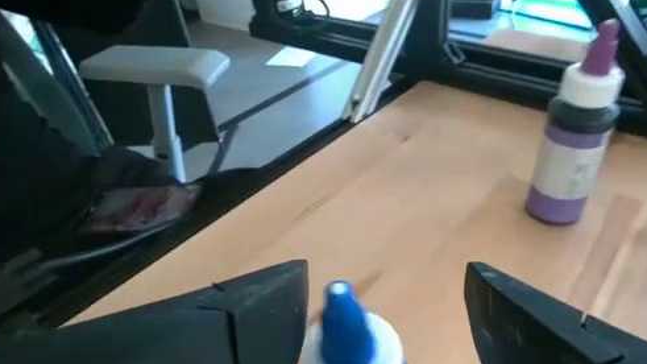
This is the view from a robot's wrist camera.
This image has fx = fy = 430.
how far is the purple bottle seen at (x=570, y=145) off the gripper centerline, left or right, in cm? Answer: 11.1 cm right
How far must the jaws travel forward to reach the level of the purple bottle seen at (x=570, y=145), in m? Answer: ~0.137 m
